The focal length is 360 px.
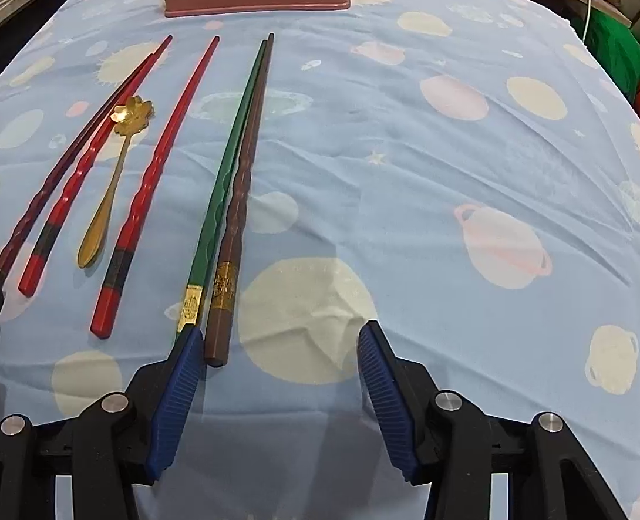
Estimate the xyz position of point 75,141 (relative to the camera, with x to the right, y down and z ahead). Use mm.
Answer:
(-153, -75, 183)

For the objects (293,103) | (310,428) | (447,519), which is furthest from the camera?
(293,103)

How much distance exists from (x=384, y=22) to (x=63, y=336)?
324mm

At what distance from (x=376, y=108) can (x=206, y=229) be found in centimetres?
12.0

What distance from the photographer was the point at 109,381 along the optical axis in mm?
118

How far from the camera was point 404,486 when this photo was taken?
4.16 inches

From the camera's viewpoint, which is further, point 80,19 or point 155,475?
point 80,19

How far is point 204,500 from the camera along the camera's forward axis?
0.10 meters

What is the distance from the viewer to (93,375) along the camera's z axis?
11.8 centimetres

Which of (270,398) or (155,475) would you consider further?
(270,398)

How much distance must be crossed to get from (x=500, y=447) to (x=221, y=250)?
124 millimetres

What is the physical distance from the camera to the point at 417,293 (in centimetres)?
14.1

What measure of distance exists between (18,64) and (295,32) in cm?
32.7

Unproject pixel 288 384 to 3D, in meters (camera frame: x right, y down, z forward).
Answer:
(-0.011, 0.044, 0.123)

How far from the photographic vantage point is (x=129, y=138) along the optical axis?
0.609 ft

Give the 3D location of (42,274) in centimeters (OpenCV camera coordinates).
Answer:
(-13.3, 0.9, 13.9)

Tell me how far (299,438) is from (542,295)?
0.390ft

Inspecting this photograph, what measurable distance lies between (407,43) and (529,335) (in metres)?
0.23

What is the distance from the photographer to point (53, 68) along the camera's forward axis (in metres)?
0.24

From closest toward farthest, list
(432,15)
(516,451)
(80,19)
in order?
(516,451), (432,15), (80,19)

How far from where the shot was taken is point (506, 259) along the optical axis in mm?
150

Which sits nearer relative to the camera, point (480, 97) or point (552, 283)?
point (552, 283)

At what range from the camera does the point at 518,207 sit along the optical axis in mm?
165
